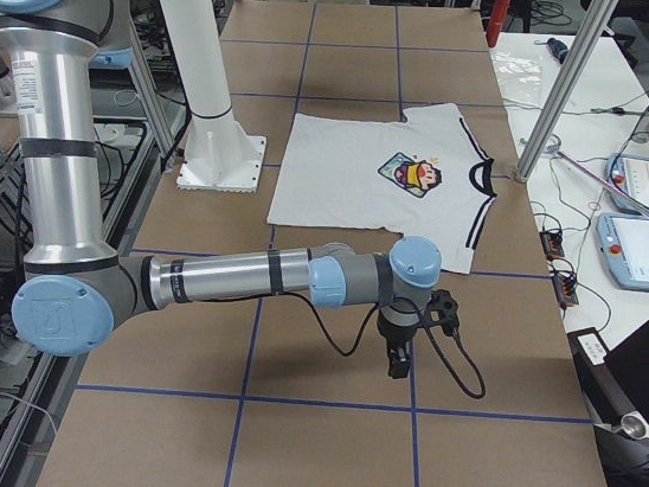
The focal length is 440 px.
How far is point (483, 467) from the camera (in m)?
0.94
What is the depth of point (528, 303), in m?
1.18
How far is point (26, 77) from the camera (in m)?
0.53
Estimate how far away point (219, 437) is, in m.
0.98
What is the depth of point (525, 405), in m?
1.01
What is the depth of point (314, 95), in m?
1.73
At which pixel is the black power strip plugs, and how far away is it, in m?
(565, 286), 1.292 m
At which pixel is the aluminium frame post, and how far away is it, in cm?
(598, 18), 101.3 cm
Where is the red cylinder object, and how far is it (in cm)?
(498, 17), 202.0 cm
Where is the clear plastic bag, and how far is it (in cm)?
(524, 78), 197.1 cm
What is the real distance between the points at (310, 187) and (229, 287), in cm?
75.5
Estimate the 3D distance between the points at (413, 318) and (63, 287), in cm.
50.4
